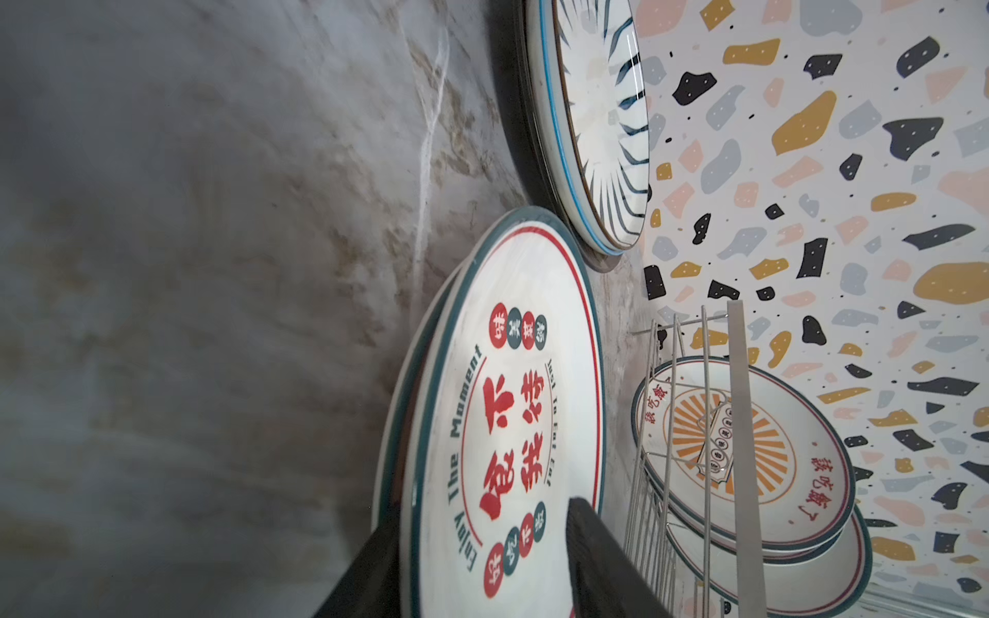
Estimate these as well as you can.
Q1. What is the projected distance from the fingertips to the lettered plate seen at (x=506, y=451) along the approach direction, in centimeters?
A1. Approx. 5.9 cm

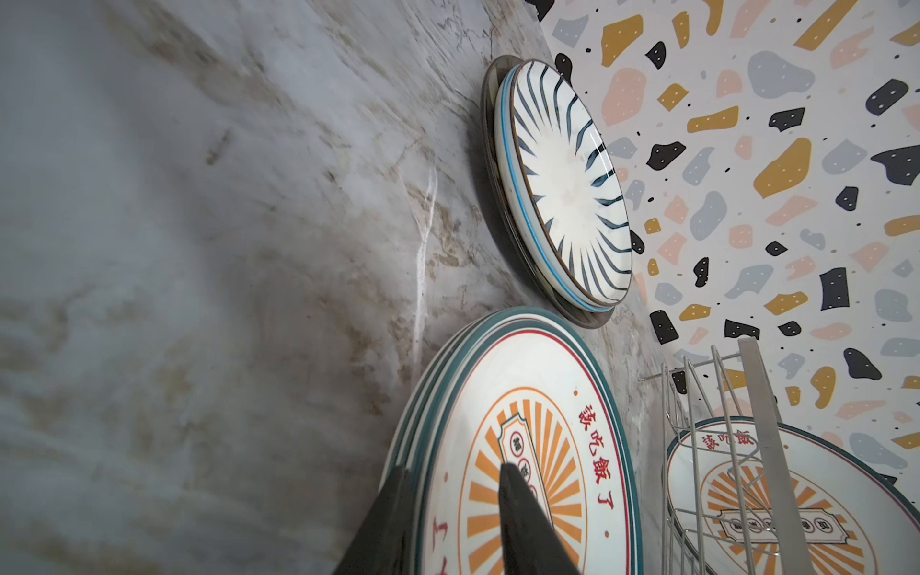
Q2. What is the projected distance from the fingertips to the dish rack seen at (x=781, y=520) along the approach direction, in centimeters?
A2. Approx. 7.0 cm

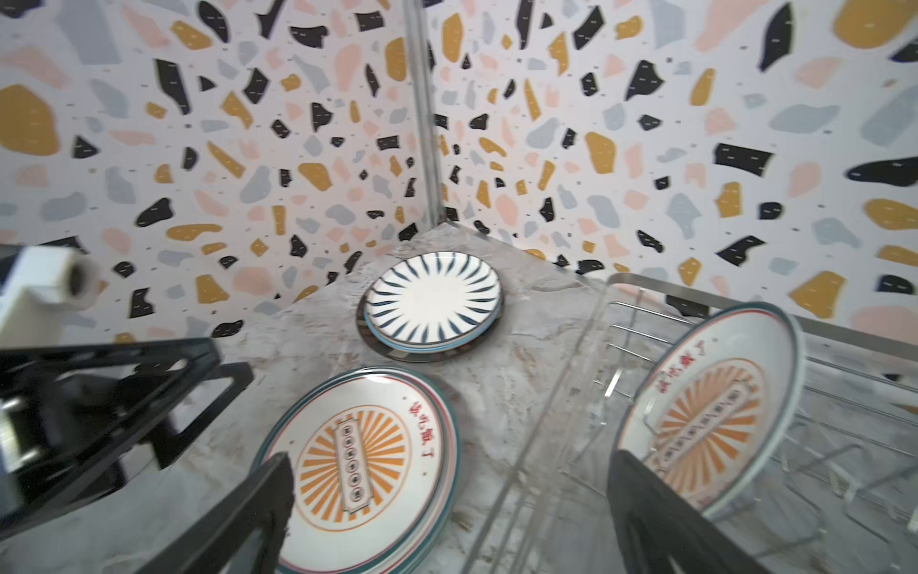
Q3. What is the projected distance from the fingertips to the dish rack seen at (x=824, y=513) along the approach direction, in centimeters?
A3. Approx. 9.5 cm

